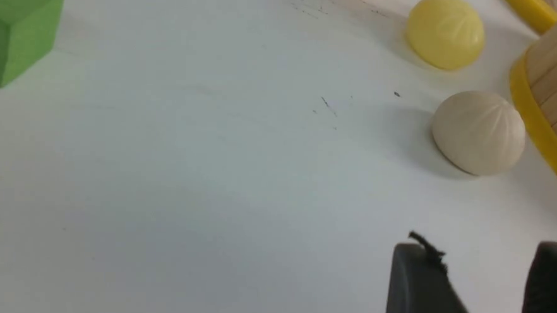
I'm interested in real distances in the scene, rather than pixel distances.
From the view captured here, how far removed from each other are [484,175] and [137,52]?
0.676 feet

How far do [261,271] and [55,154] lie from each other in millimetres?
92

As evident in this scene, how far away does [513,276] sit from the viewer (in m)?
0.296

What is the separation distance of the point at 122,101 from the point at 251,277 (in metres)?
0.096

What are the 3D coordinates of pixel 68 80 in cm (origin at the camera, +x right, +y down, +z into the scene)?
(-9.0, -3.3, 24.3)

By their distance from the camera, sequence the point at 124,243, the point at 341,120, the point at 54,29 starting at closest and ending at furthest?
the point at 124,243 < the point at 54,29 < the point at 341,120

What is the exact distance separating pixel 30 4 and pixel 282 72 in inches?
5.54

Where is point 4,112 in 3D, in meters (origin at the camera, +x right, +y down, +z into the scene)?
(-0.106, -0.017, 0.218)

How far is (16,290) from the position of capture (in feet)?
0.591

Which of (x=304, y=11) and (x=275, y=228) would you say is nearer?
(x=275, y=228)

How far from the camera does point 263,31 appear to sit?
13.03 inches

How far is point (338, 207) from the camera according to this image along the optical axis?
10.63 inches

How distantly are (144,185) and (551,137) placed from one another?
0.937 feet

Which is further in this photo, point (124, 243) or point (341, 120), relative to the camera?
point (341, 120)

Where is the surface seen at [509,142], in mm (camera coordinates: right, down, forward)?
(127, -8, 320)

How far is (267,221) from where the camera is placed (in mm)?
245

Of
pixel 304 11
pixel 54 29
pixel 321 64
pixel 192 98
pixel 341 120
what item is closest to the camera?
pixel 54 29

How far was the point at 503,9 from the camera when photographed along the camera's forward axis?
0.530 m

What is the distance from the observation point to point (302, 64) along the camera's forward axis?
329mm

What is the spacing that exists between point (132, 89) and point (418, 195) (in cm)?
15.6

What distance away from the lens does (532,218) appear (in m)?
0.339

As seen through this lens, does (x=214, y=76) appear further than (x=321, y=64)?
No

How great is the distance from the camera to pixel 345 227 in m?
0.264
